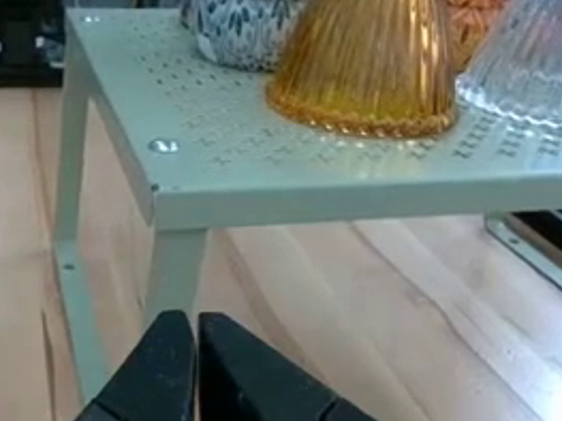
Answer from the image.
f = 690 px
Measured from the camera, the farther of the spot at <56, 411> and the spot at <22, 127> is the spot at <22, 127>.
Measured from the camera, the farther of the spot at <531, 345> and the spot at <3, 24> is the spot at <3, 24>.
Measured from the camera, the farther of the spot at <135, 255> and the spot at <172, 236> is the spot at <135, 255>.
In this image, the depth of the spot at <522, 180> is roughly 23.4 centimeters.
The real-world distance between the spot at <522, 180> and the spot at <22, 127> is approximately 47.9 centimeters.
